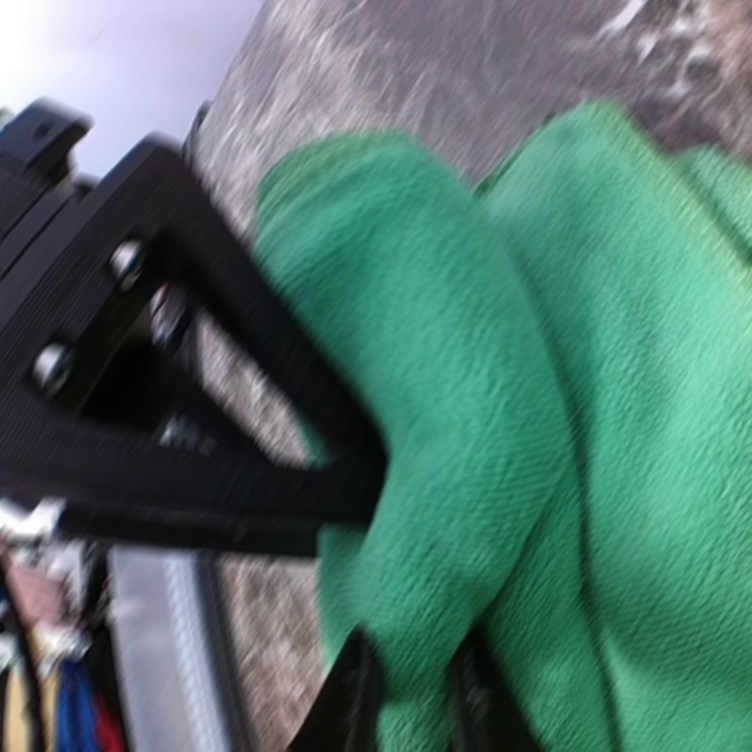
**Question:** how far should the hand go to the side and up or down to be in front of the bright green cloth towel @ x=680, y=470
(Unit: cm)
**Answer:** Right by 4.5 centimeters, then up by 3.7 centimeters

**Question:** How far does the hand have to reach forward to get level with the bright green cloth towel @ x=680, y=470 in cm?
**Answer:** 0.6 centimeters

